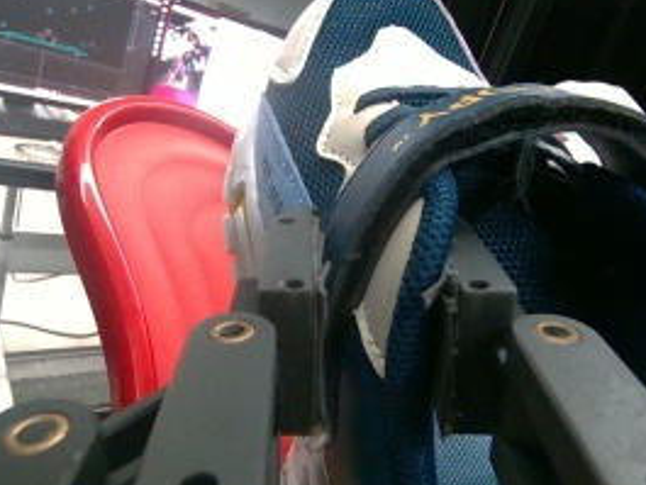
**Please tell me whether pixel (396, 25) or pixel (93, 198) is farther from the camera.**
pixel (93, 198)

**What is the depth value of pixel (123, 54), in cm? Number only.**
156.3

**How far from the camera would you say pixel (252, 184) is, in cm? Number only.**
14.9

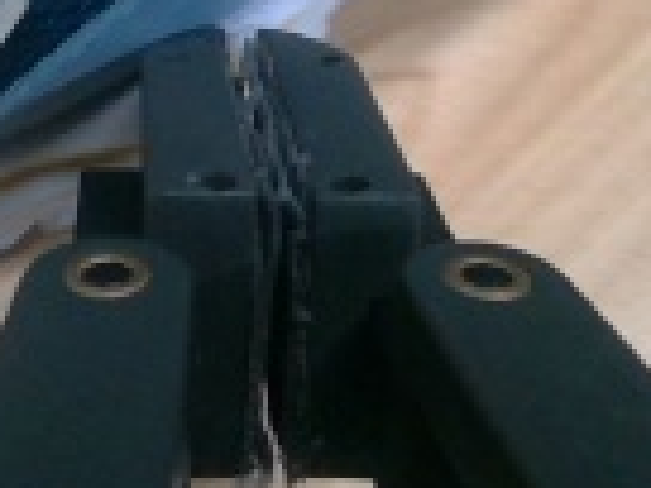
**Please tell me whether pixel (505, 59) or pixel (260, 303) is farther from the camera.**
pixel (505, 59)

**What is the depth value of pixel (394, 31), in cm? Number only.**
14.5

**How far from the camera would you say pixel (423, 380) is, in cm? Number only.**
7.4

